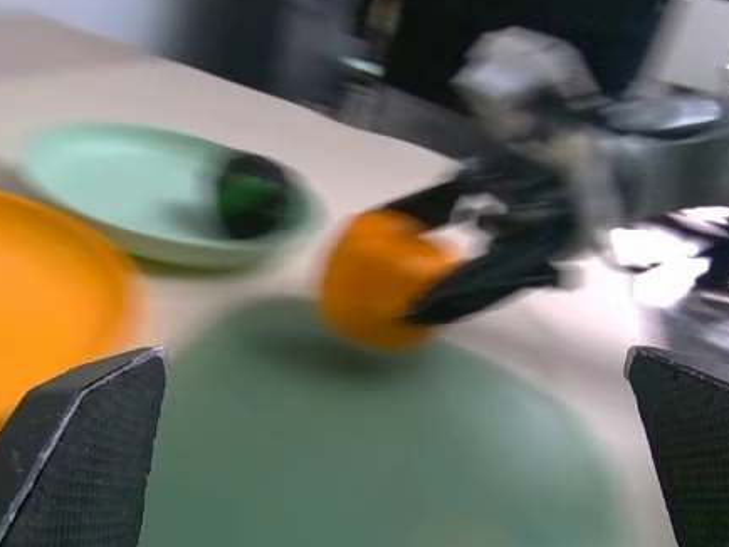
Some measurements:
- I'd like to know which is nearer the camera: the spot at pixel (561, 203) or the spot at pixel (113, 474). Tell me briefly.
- The spot at pixel (113, 474), by the look of it.
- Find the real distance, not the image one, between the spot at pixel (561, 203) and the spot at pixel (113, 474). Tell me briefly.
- roughly 27.1 cm
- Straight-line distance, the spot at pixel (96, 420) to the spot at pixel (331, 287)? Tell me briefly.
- Roughly 24.7 cm.
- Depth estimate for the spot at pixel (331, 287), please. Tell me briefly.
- Its depth is about 32.1 cm.
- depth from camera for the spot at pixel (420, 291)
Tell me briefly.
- The camera is 30.4 cm from the spot at pixel (420, 291).
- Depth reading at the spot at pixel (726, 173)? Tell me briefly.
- Approximately 32.6 cm.
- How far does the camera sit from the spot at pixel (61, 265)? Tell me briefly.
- The depth is 32.4 cm.
